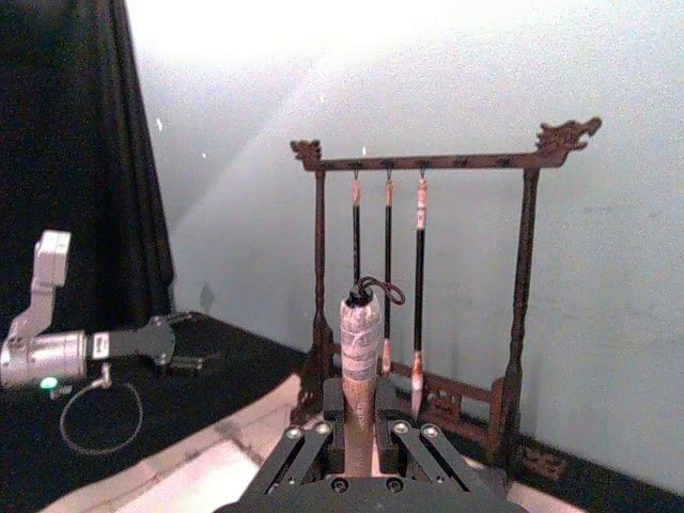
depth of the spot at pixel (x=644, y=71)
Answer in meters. The camera is 0.39 meters from the spot at pixel (x=644, y=71).
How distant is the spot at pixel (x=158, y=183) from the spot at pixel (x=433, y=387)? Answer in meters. Looks like 0.87 meters.
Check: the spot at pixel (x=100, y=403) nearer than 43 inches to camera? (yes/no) yes
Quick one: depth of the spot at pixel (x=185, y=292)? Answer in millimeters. Looks like 1074 millimeters.
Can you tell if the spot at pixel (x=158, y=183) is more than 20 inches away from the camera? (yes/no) yes
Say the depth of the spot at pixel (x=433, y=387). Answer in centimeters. The depth is 47 centimeters.
